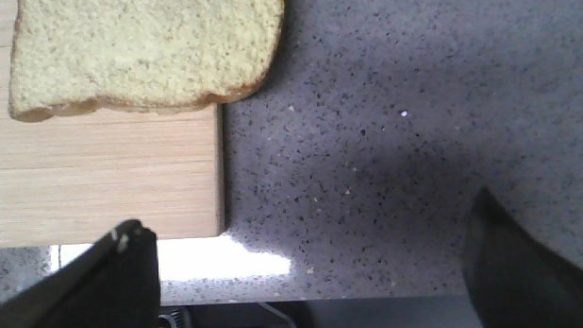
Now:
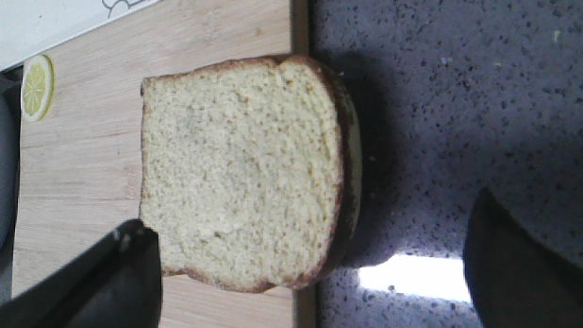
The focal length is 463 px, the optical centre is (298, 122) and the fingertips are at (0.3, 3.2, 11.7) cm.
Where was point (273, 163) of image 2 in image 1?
out of view
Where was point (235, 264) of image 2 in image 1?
[169, 84]
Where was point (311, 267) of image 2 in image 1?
[255, 77]
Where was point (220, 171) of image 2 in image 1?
[147, 3]
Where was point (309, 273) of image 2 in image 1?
[253, 81]
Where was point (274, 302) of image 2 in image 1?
[194, 125]
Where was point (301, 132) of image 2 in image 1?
out of view
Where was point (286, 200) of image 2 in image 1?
[228, 27]
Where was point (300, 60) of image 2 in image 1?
out of view
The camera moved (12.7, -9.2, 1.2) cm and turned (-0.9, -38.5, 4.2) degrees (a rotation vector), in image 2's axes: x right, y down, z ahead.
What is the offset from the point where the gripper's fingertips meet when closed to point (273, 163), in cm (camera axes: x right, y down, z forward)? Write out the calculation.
In image 1: out of view, so can't triangulate
Depth by eye ≈ 21.4 cm
Right of the camera = (x - centre x) * depth / focal length = (273 - 298) * 21.4 / 463 = -1.2 cm
Down from the camera = (y - centre y) * depth / focal length = (163 - 122) * 21.4 / 463 = 1.9 cm
From the fingertips = (right, down, depth) - fingertips = (-1.2, 1.9, 21.4) - (0.3, 3.2, 11.7) = (-1.5, -1.3, 9.7) cm
Between the fingers? no
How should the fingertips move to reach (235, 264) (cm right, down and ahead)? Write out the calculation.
In image 1: (169, 84)
Lens distortion: small
With the camera's turn undone = (169, 84) rotated by (0.9, 38.5, -4.2) degrees = (491, 72)
Shift in x = 491 - 235 = 256 px
Pixels from centre = 491 - 298 = 193 px
Depth = (focal length * move right - pixels from centre * move ahead) / shift = (463 * 12.7 - 193 * 1.2) / 256 = (5880.1 - 231.6) / 256 = 5648.5 / 256 = 22.1 cm
Right of the camera = (x - centre x) * depth / focal length = (235 - 298) * 22.1 / 463 = -3.0 cm
Down from the camera = (y - centre y) * depth / focal length = (264 - 122) * 22.1 / 463 = 6.8 cm
From the fingertips = (right, down, depth) - fingertips = (-3.0, 6.8, 22.1) - (0.3, 3.2, 11.7) = (-3.3, 3.6, 10.4) cm
Between the fingers? no
